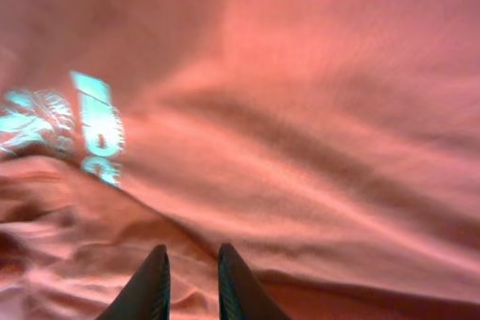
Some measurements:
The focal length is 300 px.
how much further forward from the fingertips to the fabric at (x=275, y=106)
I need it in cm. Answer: 5.5 cm along the approach axis.
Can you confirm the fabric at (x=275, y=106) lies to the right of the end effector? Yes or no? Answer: Yes.
